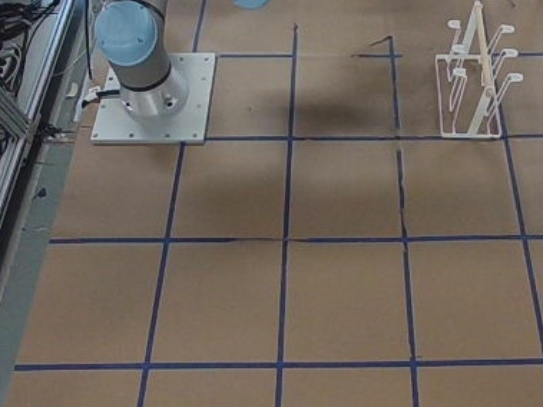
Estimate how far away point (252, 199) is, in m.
1.104
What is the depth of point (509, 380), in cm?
92.7
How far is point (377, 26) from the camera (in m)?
1.343
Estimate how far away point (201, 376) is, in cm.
93.4
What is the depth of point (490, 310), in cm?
98.4
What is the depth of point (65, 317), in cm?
98.6
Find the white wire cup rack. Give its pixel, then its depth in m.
(476, 103), 1.072 m
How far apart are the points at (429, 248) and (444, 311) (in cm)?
12.6
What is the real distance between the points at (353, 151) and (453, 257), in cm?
31.2
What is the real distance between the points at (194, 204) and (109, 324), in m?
0.275
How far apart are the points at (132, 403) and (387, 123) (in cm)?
74.0
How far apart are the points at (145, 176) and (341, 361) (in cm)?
56.2
